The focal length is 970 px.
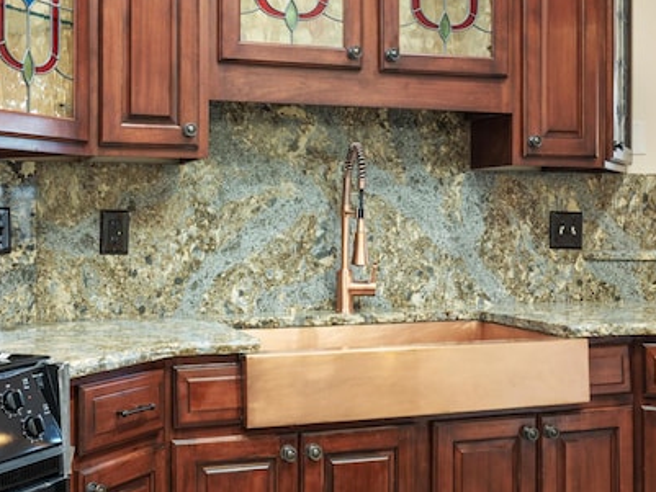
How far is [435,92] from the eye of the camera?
108 inches

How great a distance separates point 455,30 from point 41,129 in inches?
48.0

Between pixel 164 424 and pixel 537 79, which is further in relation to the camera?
pixel 537 79

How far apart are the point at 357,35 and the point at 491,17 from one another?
1.41 feet

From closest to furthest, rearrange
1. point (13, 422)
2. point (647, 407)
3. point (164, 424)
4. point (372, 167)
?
point (13, 422)
point (164, 424)
point (647, 407)
point (372, 167)

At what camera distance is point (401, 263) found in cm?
305

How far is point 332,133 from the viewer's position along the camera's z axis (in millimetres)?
2980

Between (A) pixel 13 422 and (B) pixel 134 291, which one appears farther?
(B) pixel 134 291

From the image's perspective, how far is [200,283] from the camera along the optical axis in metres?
2.85

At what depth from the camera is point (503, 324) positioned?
2.87 metres

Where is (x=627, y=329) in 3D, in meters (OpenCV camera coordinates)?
(0.78, 0.22, 2.53)

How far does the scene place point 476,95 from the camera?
9.14 ft

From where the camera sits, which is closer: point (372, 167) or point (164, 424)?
point (164, 424)

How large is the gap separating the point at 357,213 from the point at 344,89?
42 cm

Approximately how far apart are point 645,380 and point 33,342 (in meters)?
1.55

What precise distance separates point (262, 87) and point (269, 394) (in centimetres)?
85

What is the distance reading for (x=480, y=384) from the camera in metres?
2.39

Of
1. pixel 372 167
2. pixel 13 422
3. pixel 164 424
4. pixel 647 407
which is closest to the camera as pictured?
pixel 13 422

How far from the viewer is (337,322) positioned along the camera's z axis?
9.24 ft

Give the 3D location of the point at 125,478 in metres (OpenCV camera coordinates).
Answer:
(-0.43, 0.49, 2.05)

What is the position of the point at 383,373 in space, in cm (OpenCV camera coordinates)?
(13, 30, 231)

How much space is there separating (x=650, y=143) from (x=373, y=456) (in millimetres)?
1698

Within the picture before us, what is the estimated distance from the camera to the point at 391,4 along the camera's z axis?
2674mm
